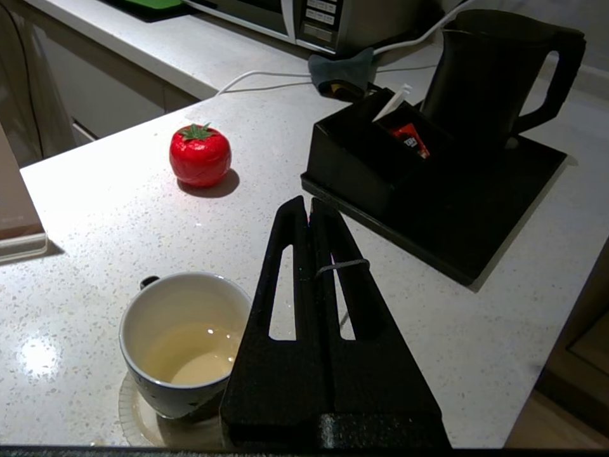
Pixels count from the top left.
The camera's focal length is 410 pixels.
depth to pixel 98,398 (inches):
12.4
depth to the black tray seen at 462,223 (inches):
20.1
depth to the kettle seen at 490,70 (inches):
20.4
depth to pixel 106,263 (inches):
16.2
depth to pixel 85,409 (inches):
12.1
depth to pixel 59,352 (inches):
13.2
